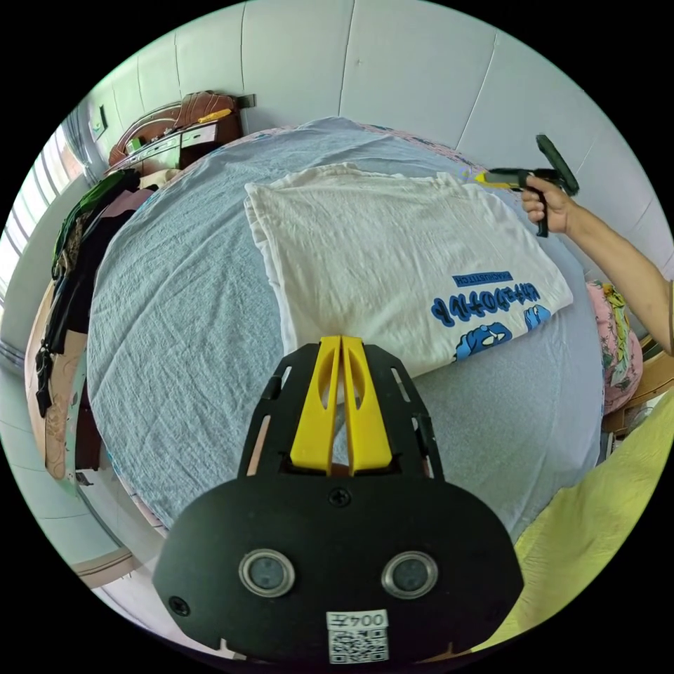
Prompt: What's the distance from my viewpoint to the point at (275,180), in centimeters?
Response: 28.0 centimeters.

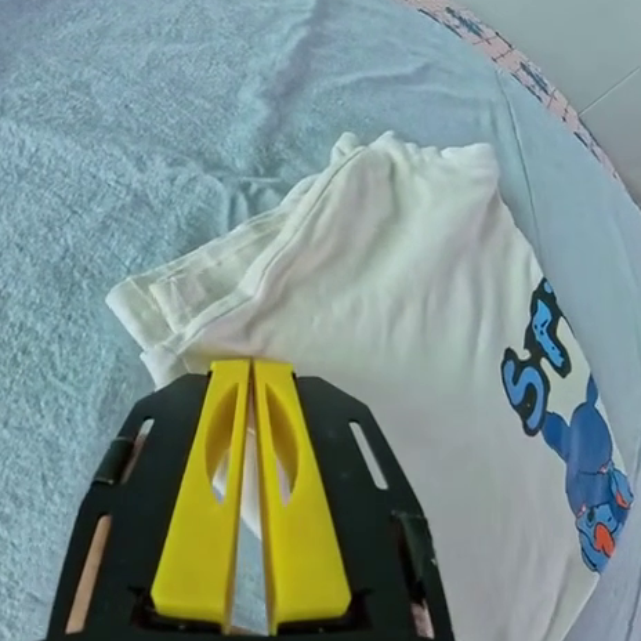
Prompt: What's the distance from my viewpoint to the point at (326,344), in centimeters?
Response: 20.3 centimeters.

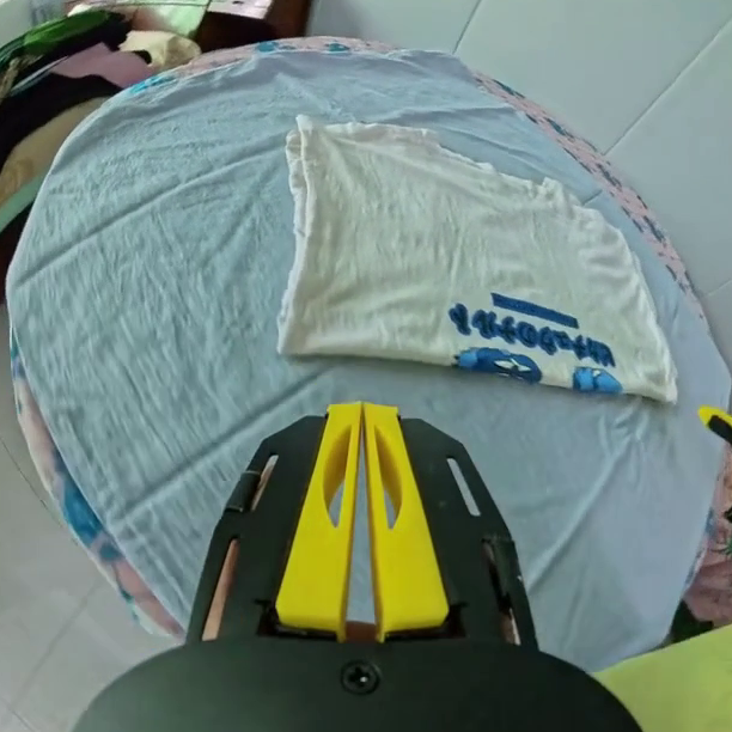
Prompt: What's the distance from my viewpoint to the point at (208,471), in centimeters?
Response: 23.0 centimeters.

